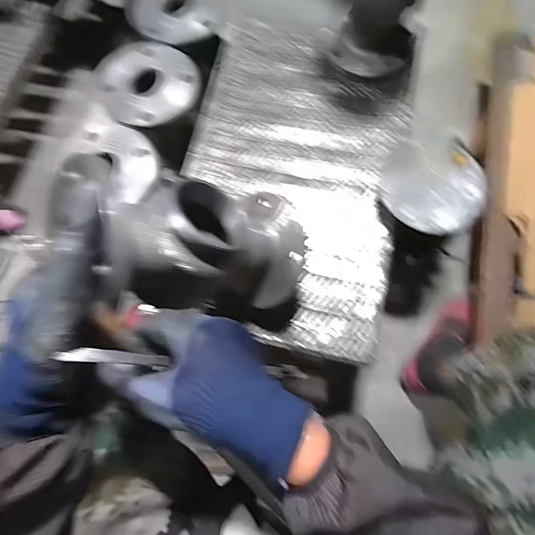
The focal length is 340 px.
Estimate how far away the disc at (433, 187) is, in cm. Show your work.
Edges: (378, 188), (487, 188)
Real span ≈ 18.1 cm
Apparent span = 487 - 378 = 109 px
Distance = focal length · real span / apparent span = 340 · 18.1 / 109 = 56.5 cm
